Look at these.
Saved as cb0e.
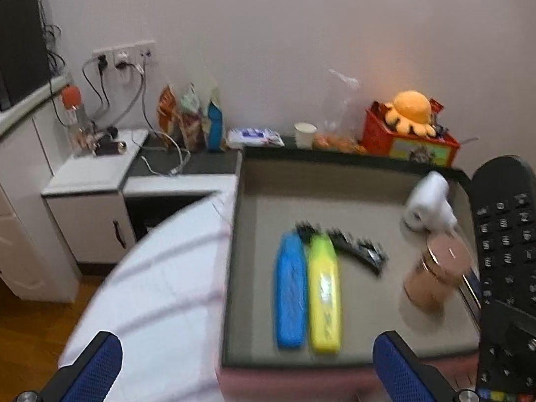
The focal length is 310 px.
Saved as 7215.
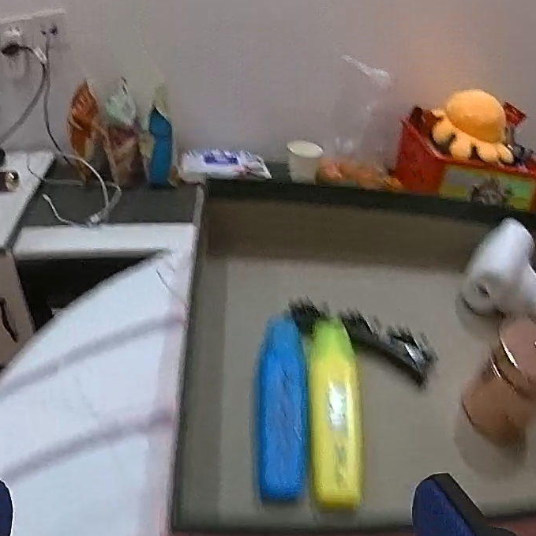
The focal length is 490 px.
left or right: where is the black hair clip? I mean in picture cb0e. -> right
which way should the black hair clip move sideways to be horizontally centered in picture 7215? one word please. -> left
